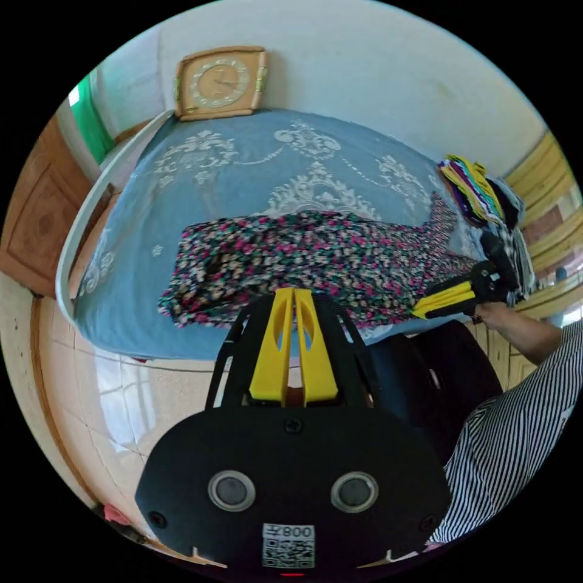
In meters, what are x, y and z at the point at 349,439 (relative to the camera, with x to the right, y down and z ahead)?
(0.017, 0.045, 0.042)

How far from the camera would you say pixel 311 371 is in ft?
0.234

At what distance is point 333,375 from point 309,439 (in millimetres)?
31

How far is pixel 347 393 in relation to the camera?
0.062 meters

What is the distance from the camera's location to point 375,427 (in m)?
0.045

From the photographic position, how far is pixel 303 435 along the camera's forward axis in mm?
44

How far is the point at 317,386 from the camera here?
0.215 feet

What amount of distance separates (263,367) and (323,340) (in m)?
0.033

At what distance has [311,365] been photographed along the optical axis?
7.4cm

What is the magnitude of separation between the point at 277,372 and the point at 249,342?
22 mm

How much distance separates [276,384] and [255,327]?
0.115 feet

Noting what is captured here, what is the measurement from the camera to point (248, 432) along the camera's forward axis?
4.4 cm

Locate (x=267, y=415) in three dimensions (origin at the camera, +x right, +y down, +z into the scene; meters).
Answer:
(-0.009, 0.040, 0.050)

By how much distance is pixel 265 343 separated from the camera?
0.272 ft

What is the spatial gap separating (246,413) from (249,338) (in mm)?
40

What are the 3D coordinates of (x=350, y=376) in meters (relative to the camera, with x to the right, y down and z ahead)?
(0.024, 0.034, 0.068)

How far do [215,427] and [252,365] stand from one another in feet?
0.106

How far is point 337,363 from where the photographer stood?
0.074m
